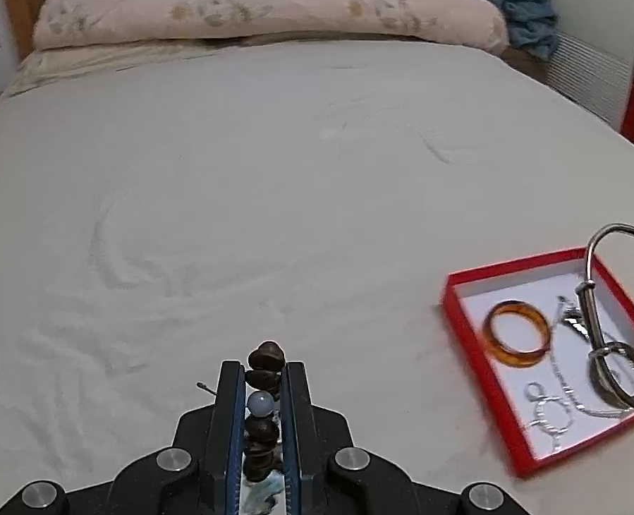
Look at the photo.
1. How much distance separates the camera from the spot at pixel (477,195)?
60.3 cm.
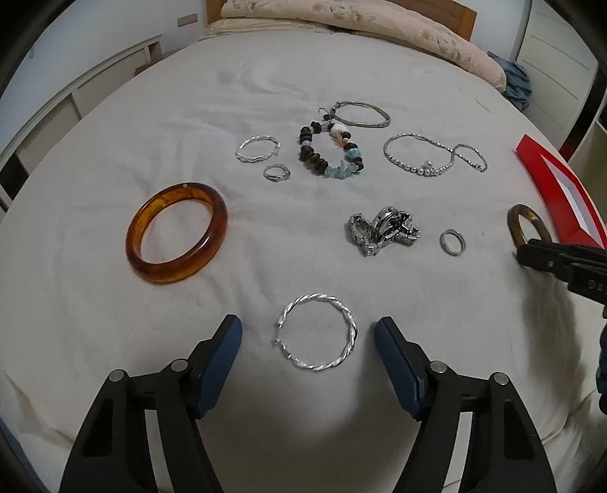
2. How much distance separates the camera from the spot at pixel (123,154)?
18.6 cm.
